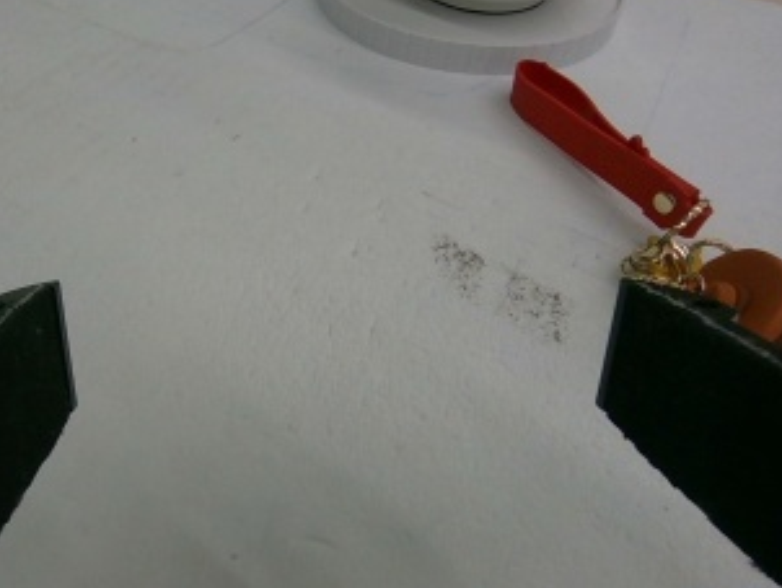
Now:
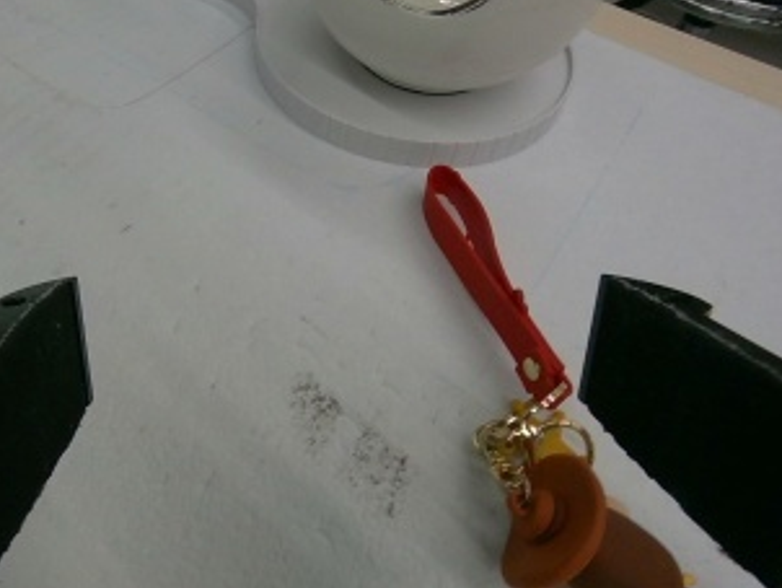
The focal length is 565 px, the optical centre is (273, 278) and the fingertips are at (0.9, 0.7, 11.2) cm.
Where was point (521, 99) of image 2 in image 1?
[582, 9]
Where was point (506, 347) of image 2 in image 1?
[628, 197]
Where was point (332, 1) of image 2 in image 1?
out of view
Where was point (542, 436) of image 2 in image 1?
[689, 257]
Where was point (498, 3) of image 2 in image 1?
out of view
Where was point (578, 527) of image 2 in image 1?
[767, 302]
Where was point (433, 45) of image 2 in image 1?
out of view
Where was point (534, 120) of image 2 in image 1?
[600, 24]
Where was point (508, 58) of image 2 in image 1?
out of view
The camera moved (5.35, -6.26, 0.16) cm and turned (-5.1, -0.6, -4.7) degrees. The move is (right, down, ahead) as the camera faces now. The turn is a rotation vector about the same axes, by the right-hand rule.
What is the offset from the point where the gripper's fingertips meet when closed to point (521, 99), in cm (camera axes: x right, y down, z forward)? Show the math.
Same point in image 1: (582, 9)
Lens distortion: small
Corrected for the turn = (582, 9) rotated by (5.1, 0.6, 4.7) degrees = (629, -29)
Disparity in y = -29 - 99 = -128 px
Pixels from centre = -29 - 278 = -307 px
Depth = (focal length * move down - pixels from centre * move ahead) / disparity = (565 * (-6.26) - (-307) * 0.16) / (-128) = (-3536.9 - (-49.12)) / (-128) = -3487.78 / (-128) = 27.2 cm
Right of the camera = (x - centre x) * depth / focal length = (521 - 273) * 27.2 / 565 = 11.9 cm
Down from the camera = (y - centre y) * depth / focal length = (99 - 278) * 27.2 / 565 = -8.6 cm
From the fingertips = (right, down, depth) - fingertips = (11.9, -8.6, 27.2) - (0.9, 0.7, 11.2) = (11.0, -9.3, 16.0) cm
If I closed now, would that point be between the fingertips? no
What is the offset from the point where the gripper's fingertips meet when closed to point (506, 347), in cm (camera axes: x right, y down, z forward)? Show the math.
Same point in image 1: (628, 197)
Lens distortion: small
Corrected for the turn = (628, 197) rotated by (5.1, 0.6, 4.7) degrees = (649, 175)
Disparity in y = 175 - 347 = -172 px
Pixels from centre = 175 - 278 = -103 px
Depth = (focal length * move down - pixels from centre * move ahead) / disparity = (565 * (-6.26) - (-103) * 0.16) / (-172) = (-3536.9 - (-16.48)) / (-172) = -3520.42 / (-172) = 20.5 cm
Right of the camera = (x - centre x) * depth / focal length = (506 - 273) * 20.5 / 565 = 8.5 cm
Down from the camera = (y - centre y) * depth / focal length = (347 - 278) * 20.5 / 565 = 2.5 cm
From the fingertips = (right, down, depth) - fingertips = (8.5, 2.5, 20.5) - (0.9, 0.7, 11.2) = (7.6, 1.8, 9.3) cm
If I closed now, would that point be between the fingertips? no
